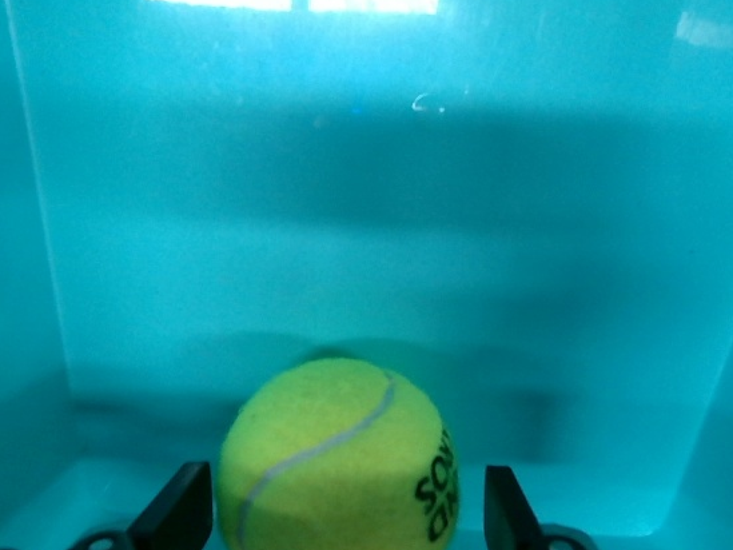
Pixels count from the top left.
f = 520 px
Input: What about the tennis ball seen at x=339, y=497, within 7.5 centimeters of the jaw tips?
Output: yes
